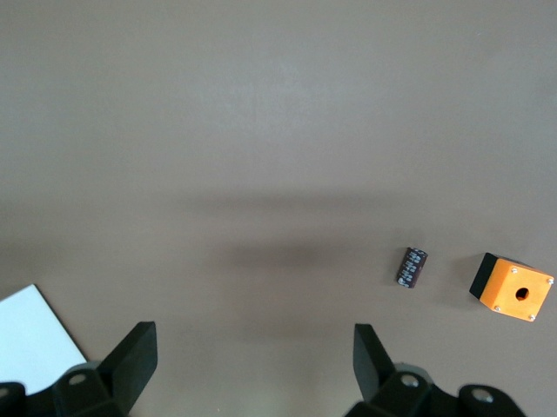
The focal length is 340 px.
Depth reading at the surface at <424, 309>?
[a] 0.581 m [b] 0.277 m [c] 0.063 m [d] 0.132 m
a
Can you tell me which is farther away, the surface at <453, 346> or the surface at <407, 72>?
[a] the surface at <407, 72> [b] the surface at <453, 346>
b
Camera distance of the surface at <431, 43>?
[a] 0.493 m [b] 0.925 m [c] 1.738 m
a
